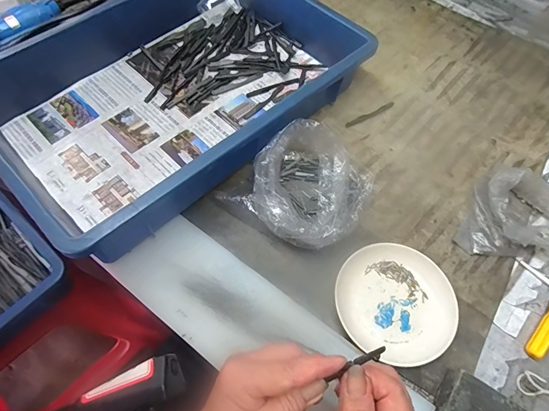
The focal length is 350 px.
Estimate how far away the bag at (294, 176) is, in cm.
39.7
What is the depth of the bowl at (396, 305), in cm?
36.3
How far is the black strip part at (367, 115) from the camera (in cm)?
48.6
